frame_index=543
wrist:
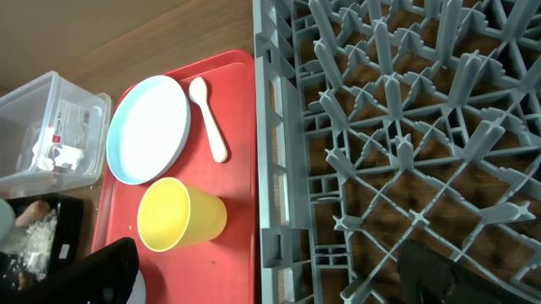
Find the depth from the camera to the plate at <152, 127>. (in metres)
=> 0.456
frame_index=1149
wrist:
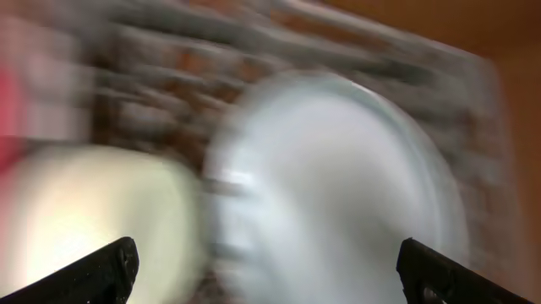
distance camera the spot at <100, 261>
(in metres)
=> 0.074
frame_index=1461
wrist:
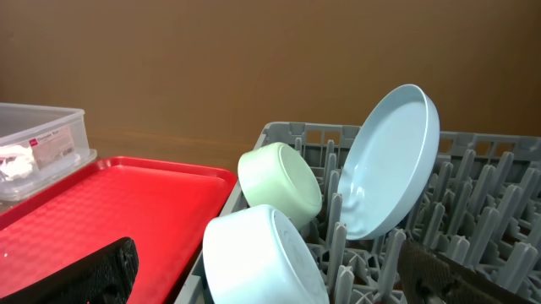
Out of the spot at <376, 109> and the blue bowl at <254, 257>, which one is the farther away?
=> spot at <376, 109>
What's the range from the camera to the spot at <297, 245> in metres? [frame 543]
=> 0.261
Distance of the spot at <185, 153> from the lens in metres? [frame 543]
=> 0.410
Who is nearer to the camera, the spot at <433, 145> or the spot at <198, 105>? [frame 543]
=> spot at <433, 145>
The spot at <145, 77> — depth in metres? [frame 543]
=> 0.513
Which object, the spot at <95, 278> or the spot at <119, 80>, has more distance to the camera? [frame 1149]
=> spot at <119, 80>
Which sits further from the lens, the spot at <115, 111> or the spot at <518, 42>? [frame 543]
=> spot at <115, 111>
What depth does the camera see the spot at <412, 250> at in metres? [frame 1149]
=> 0.087
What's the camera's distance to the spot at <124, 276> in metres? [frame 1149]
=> 0.086
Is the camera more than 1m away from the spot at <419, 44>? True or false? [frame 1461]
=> False
